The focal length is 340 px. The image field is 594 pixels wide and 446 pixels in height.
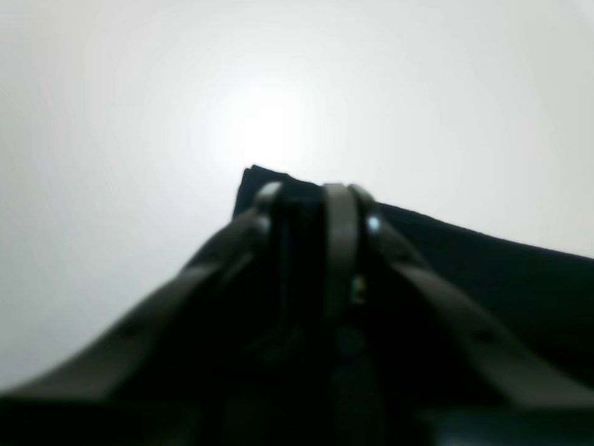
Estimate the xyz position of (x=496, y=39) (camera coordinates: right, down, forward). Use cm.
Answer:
(12.3, -11.3, 20.3)

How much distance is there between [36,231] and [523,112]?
253 mm

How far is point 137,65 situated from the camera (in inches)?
6.18

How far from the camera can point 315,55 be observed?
0.176 m

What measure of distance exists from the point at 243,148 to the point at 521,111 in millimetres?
164

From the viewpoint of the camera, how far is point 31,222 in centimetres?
13.4

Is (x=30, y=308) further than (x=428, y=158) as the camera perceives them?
No

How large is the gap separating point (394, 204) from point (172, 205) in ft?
0.338

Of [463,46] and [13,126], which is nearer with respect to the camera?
[13,126]

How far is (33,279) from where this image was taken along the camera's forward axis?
13.0cm

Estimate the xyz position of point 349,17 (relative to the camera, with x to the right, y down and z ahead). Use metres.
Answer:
(0.029, -0.114, 0.186)

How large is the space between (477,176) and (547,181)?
1.84 inches

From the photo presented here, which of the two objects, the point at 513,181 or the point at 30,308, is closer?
the point at 30,308

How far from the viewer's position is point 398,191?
0.547ft

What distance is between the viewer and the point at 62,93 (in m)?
0.147

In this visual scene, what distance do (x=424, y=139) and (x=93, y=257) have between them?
16.5 centimetres

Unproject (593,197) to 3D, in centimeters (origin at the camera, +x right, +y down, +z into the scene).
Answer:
(17.5, -1.5, 19.1)

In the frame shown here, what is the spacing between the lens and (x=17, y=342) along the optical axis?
124 millimetres

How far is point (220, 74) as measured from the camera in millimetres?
164

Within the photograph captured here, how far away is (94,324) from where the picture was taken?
5.10 inches

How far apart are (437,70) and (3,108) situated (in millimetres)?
211
